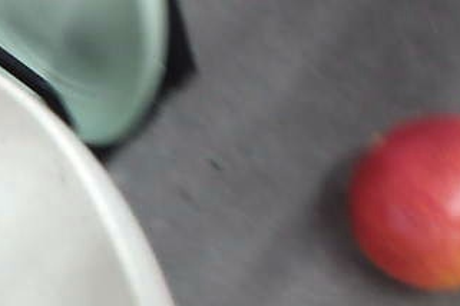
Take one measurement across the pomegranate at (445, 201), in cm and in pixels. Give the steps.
True size ≈ 7.7 cm
Opposite edges: (445, 115), (445, 289)
Size in the image = 289 − 115 = 174 px
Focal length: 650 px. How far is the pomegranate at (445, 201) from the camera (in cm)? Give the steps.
Depth = focal length × true size ÷ size in the image = 650 × 7.7 ÷ 174 = 28.8 cm
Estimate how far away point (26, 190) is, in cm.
15.5
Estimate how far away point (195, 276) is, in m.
0.348
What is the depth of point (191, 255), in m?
0.353
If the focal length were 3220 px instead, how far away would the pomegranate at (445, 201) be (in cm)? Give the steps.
Depth = focal length × true size ÷ size in the image = 3220 × 7.7 ÷ 174 = 142.5 cm
